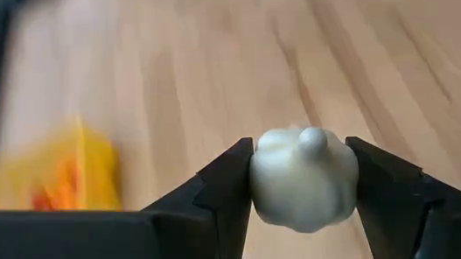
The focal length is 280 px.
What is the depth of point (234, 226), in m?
0.074
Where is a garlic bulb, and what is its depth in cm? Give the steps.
Position in the image: (303, 172)
Edge pixels: (250, 179), (357, 179)
Size in pixels = 357 − 250 = 107 px
Physical size ≈ 3.4 cm
Depth = focal length × physical size / size in pixels = 280 × 3.4 / 107 = 8.9 cm
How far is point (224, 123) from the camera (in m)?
0.313
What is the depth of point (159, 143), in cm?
33.6
